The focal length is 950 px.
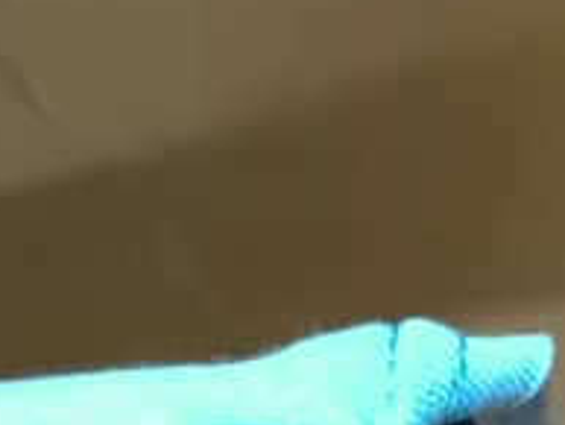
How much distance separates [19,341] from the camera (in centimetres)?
59.1

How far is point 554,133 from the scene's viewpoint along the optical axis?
446 millimetres

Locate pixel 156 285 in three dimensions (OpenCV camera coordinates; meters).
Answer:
(-0.067, 0.039, 0.546)

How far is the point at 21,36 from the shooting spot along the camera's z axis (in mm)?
374

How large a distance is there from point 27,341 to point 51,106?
0.722 feet

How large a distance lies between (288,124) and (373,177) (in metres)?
0.062

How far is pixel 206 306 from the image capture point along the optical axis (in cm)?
57.1

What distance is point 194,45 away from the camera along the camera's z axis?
38.2 cm

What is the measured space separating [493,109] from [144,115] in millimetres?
156

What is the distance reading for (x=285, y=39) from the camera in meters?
0.383

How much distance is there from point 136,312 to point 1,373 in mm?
110

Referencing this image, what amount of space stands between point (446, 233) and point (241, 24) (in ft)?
0.647

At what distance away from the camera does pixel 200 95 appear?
1.343 feet

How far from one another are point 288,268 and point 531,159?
15.2 cm

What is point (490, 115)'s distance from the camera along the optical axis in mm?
433

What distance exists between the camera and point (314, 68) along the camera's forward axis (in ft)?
1.307

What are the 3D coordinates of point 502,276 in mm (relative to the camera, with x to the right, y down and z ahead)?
(131, 38, 562)

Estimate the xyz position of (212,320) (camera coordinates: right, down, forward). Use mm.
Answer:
(-39, 62, 586)
